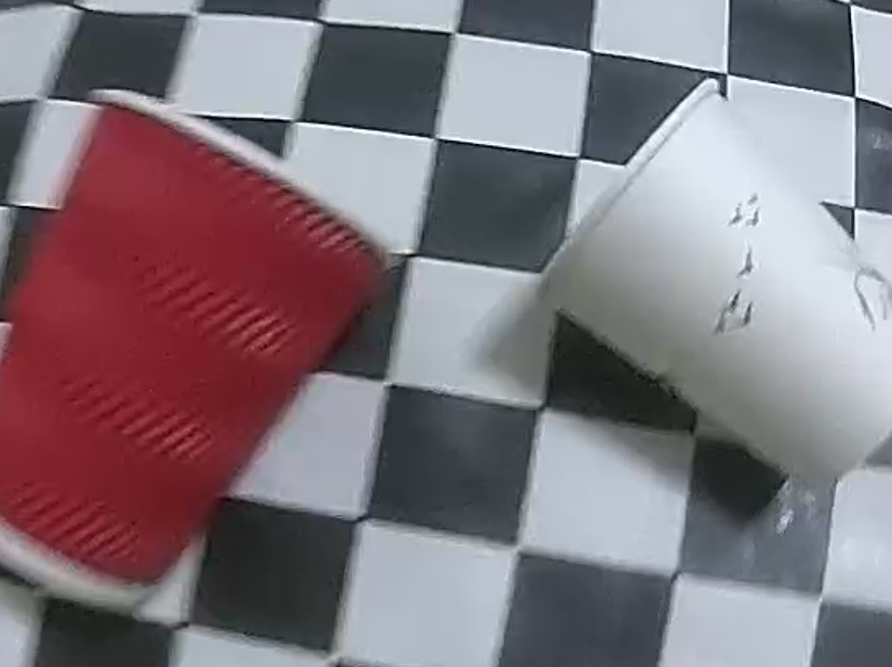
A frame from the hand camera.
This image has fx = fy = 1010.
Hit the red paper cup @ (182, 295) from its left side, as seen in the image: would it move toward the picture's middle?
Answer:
Yes.
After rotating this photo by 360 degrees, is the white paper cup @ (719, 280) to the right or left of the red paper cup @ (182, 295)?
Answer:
Right.
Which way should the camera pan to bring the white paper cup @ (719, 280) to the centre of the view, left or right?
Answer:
Right.
